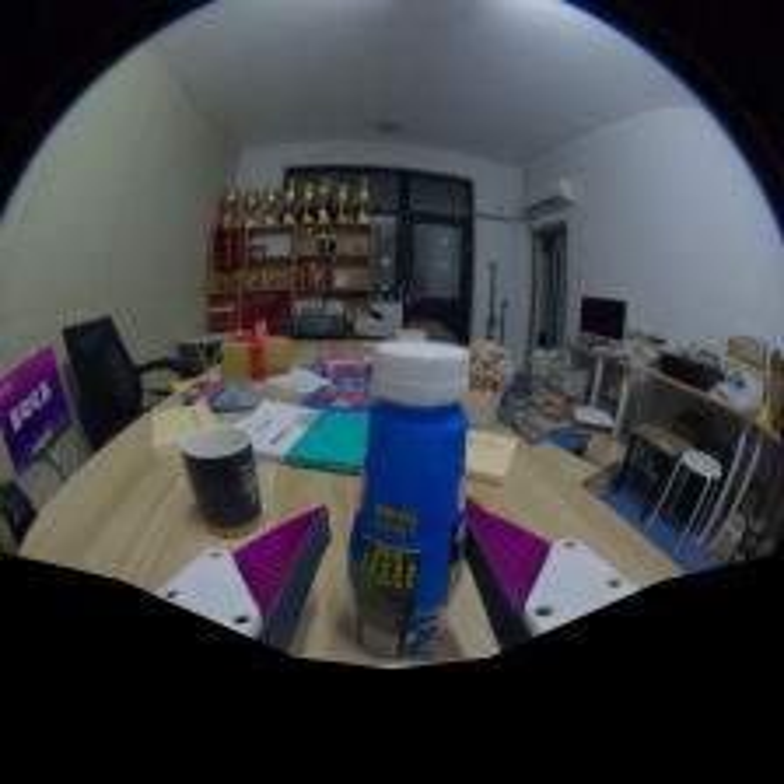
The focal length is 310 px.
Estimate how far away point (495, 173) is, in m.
3.200
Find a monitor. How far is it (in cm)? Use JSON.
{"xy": [603, 323], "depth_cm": 219.4}
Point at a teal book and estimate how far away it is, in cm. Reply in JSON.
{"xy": [327, 442], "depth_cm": 46.1}
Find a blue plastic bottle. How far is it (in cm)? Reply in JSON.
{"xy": [414, 491], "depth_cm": 11.5}
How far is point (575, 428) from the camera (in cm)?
169.6
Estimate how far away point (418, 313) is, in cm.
358.2
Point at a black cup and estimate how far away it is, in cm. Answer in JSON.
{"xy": [222, 474], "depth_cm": 24.3}
